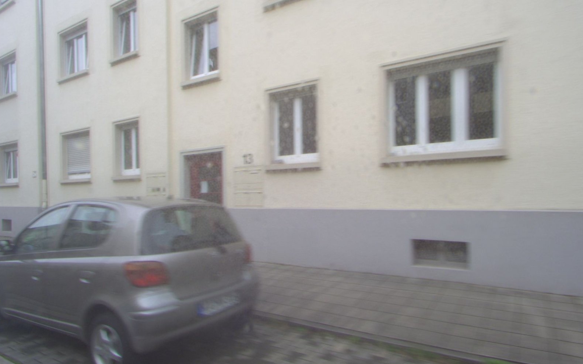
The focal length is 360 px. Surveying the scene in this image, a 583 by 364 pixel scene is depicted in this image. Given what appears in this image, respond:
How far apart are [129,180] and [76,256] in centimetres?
702

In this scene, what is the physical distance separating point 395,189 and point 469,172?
43.5 inches

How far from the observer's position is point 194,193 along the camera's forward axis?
8.84 metres

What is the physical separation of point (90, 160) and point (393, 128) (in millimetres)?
9326

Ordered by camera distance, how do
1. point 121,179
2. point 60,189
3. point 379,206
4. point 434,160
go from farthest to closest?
point 60,189 → point 121,179 → point 379,206 → point 434,160

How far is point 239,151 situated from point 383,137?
313 cm

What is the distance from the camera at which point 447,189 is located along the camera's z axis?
5352 mm

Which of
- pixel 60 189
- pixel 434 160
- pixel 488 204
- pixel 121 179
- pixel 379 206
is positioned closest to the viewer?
pixel 488 204

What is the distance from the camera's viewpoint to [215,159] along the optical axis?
27.7 ft

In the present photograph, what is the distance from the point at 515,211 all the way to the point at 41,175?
13520 millimetres

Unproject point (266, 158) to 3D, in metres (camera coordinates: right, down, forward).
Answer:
(-0.49, -0.45, 7.23)

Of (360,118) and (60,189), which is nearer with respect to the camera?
(360,118)

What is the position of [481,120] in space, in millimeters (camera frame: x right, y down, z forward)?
(4036, -1249, 7615)

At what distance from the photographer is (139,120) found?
9.65 metres

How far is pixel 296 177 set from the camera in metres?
6.84

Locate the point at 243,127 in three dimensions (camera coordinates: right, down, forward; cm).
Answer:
(-98, -110, 760)

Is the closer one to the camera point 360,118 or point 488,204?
point 488,204

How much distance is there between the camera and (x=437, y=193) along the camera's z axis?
5.42 meters

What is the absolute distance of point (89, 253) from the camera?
123 inches

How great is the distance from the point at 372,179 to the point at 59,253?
442 centimetres

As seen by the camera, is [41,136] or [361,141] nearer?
[361,141]

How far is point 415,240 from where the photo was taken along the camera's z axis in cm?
559

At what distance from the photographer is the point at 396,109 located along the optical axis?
6019 mm
